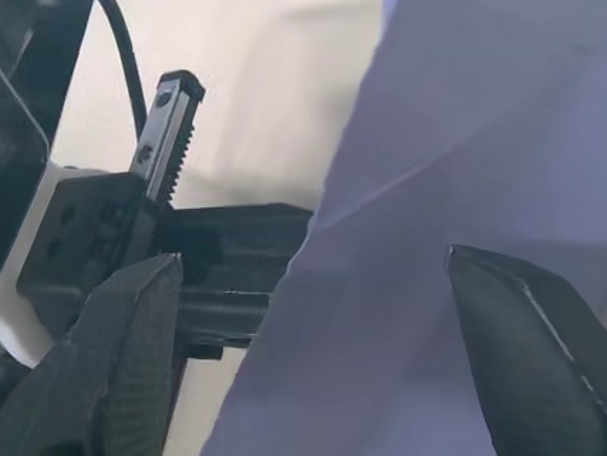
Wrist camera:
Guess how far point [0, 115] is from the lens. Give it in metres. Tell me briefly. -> Approximately 0.115 m.
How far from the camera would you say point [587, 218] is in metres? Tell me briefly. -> The depth is 0.110 m.
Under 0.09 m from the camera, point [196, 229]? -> no
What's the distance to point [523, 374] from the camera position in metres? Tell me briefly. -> It's 0.073 m away.
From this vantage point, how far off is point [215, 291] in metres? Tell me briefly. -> The camera is 0.132 m from point [215, 291].
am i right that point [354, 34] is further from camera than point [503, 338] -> yes
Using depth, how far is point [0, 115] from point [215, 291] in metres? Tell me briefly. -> The distance is about 0.062 m.
